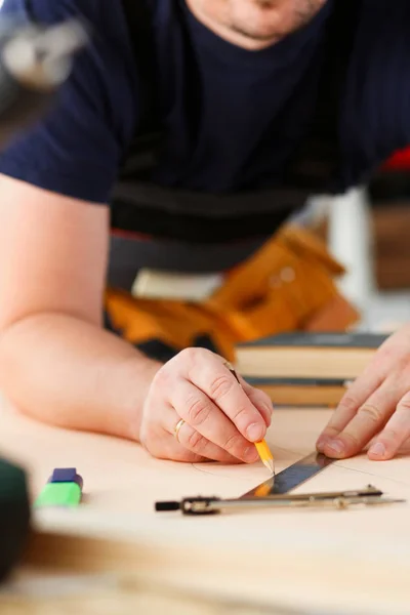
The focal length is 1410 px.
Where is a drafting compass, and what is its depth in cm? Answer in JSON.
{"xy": [282, 495], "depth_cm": 102.7}
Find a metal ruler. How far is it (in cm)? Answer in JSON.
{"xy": [291, 476], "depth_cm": 111.0}
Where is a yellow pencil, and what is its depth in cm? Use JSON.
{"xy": [262, 443], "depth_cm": 112.9}
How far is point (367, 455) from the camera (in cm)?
118.3
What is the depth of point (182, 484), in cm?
110.4
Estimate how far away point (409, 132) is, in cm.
165.9
